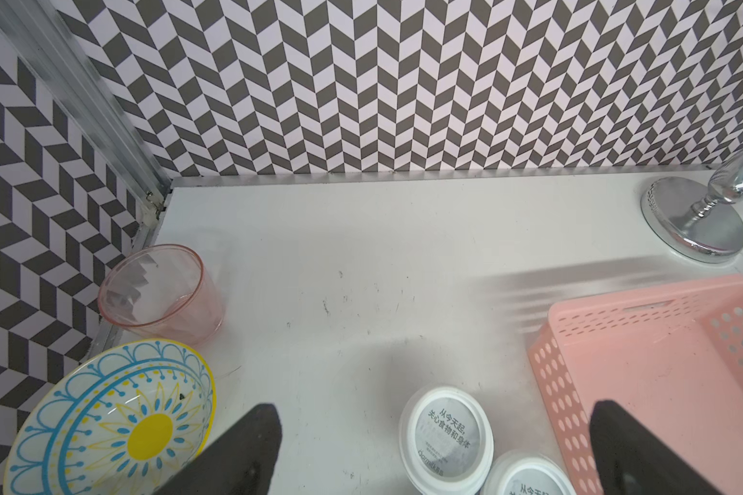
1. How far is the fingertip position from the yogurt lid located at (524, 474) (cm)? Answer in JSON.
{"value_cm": 20.1}
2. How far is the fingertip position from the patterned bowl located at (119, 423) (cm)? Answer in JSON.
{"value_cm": 31.5}
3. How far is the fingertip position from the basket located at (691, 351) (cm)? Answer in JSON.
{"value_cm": 44.8}
